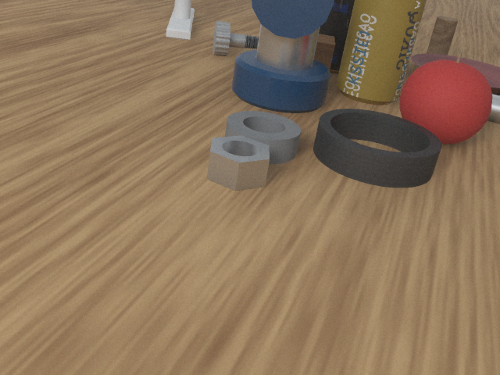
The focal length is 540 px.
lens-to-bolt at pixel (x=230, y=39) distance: 24 inches
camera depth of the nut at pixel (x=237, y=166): 13 inches
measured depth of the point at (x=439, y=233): 13 inches
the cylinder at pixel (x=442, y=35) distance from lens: 31 inches
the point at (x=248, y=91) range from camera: 19 inches
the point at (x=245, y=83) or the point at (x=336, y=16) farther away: the point at (x=336, y=16)
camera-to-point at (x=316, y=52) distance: 22 inches
